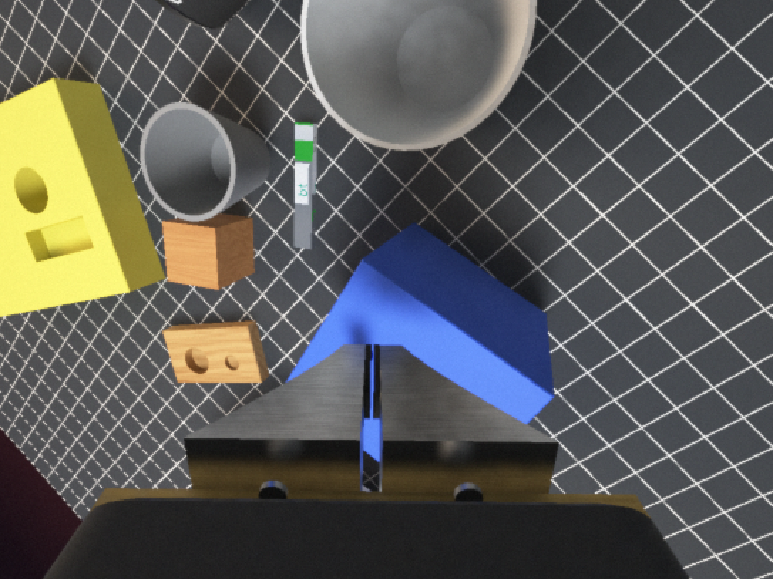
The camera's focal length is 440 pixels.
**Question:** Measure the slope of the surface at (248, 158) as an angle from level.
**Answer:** around 78°

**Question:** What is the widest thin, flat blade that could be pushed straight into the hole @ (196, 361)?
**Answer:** around 0.019 meters

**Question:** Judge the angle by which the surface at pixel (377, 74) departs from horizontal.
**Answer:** around 75°

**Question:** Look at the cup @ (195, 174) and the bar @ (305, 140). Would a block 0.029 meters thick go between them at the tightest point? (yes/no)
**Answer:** no

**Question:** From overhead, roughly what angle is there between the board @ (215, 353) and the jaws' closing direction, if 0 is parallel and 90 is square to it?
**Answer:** around 12°

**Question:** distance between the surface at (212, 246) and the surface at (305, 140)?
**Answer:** around 0.072 meters

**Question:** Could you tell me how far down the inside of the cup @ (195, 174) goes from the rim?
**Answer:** around 0.037 meters

